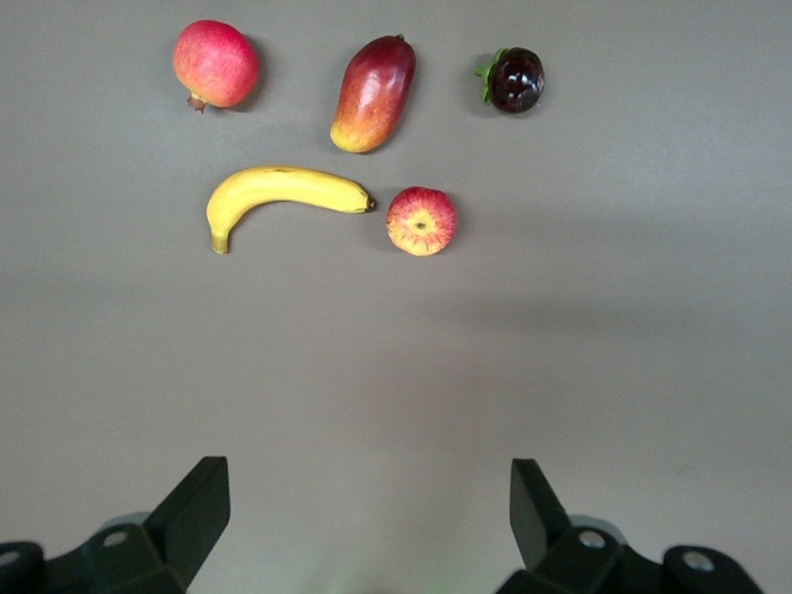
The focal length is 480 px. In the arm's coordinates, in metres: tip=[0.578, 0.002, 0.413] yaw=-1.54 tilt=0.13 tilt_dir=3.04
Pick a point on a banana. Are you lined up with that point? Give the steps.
Banana: at (254, 186)
Spot straight below the gripper: (397, 277)
Gap right in the image: about -0.151 m
Gap up in the image: about 0.109 m
Image right, in the arm's axes = (cos(yaw), sin(yaw)) = (cos(-1.54), sin(-1.54)) = (0.031, -1.000)
Image up, in the arm's axes = (-sin(yaw), cos(yaw)) = (1.000, 0.031)
Move = gap right * image right + gap up * image up = -0.151 * (0.031, -1.000) + 0.109 * (1.000, 0.031) = (0.104, 0.154) m
Goal = tip + move = (0.578, 0.002) + (0.104, 0.154) = (0.682, 0.156) m
Distance to move = sqrt(0.104^2 + 0.154^2) = 0.186 m
Lined up (within 0.02 m)? 0.186 >= 0.02, so no
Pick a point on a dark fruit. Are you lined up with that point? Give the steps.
Dark fruit: at (512, 77)
Spot straight below the gripper: (397, 277)
Gap right in the image: about 0.119 m
Gap up in the image: about 0.207 m
Image right, in the arm's axes = (cos(yaw), sin(yaw)) = (cos(-1.54), sin(-1.54)) = (0.031, -1.000)
Image up, in the arm's axes = (-sin(yaw), cos(yaw)) = (1.000, 0.031)
Move = gap right * image right + gap up * image up = 0.119 * (0.031, -1.000) + 0.207 * (1.000, 0.031) = (0.211, -0.113) m
Goal = tip + move = (0.578, 0.002) + (0.211, -0.113) = (0.789, -0.111) m
Distance to move = sqrt(0.211^2 + (-0.113)^2) = 0.239 m
Lined up (within 0.02 m)? 0.239 >= 0.02, so no
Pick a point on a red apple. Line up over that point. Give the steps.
Red apple: at (422, 215)
Spot straight below the gripper: (397, 277)
Gap right in the image: about 0.029 m
Gap up in the image: about 0.075 m
Image right, in the arm's axes = (cos(yaw), sin(yaw)) = (cos(-1.54), sin(-1.54)) = (0.031, -1.000)
Image up, in the arm's axes = (-sin(yaw), cos(yaw)) = (1.000, 0.031)
Move = gap right * image right + gap up * image up = 0.029 * (0.031, -1.000) + 0.075 * (1.000, 0.031) = (0.076, -0.027) m
Goal = tip + move = (0.578, 0.002) + (0.076, -0.027) = (0.654, -0.025) m
Distance to move = sqrt(0.076^2 + (-0.027)^2) = 0.081 m
Lined up to begin with (within 0.02 m)? 0.081 >= 0.02, so no
